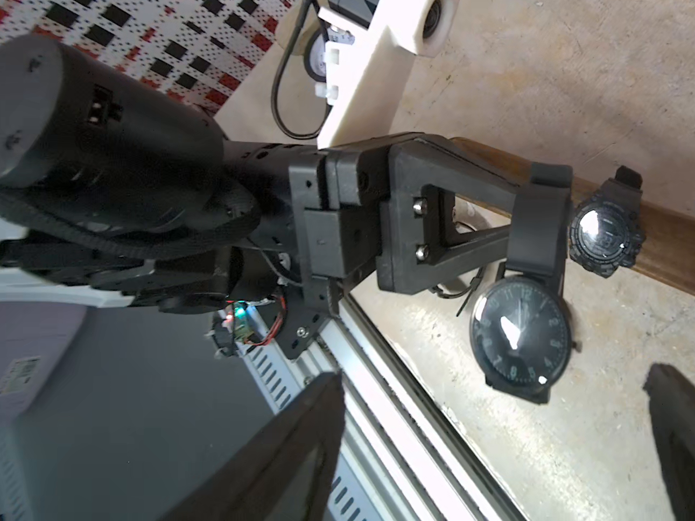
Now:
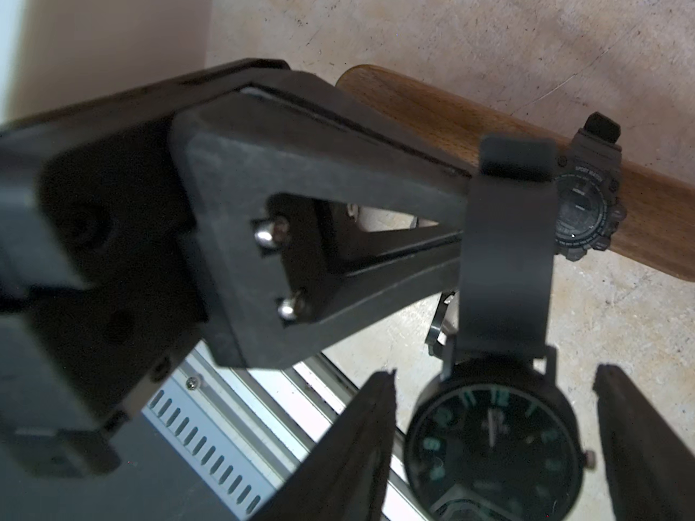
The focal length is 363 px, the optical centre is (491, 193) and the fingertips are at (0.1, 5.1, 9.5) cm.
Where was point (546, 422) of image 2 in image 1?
[552, 313]
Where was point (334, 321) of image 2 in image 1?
[442, 266]
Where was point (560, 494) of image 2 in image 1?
[557, 364]
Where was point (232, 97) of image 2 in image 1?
[411, 141]
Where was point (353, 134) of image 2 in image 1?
[463, 162]
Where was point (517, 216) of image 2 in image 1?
[543, 197]
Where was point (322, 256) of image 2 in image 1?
[438, 235]
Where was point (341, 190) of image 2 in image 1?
[456, 186]
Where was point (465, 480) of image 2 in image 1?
[502, 349]
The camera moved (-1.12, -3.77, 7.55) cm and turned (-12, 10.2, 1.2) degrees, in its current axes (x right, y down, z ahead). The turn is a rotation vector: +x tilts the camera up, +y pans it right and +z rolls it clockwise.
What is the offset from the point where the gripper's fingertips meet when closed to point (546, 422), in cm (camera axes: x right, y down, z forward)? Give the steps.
Same point in image 1: (552, 313)
Lens distortion: small
Without the rotation = (552, 313) rotated by (12, -10.2, -1.2) degrees = (487, 231)
Shift in y = 231 - 422 = -191 px
Pixels from centre = 231 - 193 = 38 px
Depth = (focal length * move down - pixels from centre * move ahead) / shift = (363 * (-3.77) - 38 * 7.55) / (-191) = (-1368.51 - 286.9) / (-191) = -1655.41 / (-191) = 8.7 cm
Right of the camera: about 1.3 cm
Down from the camera: about 5.1 cm
Offset = (right, down, depth) - fingertips = (1.3, 5.1, 8.7) - (0.1, 5.1, 9.5) = (1.2, 0.0, -0.8) cm
Between the fingers? yes
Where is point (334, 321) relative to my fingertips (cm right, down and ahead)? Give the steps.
Same point in image 1: (442, 266)
Lens distortion: small
Without the rotation = (442, 266) rotated by (12, -10.2, -1.2) degrees = (376, 192)
Shift in y = 192 - 321 = -129 px
Pixels from centre = 192 - 193 = -1 px
Depth = (focal length * move down - pixels from centre * move ahead) / shift = (363 * (-3.77) - (-1) * 7.55) / (-129) = (-1368.51 - (-7.55)) / (-129) = -1360.96 / (-129) = 10.6 cm
Right of the camera: about -4.6 cm
Down from the camera: about 3.5 cm
Offset = (right, down, depth) - fingertips = (-4.6, 3.5, 10.6) - (0.1, 5.1, 9.5) = (-4.7, -1.6, 1.1) cm
Between the fingers? no
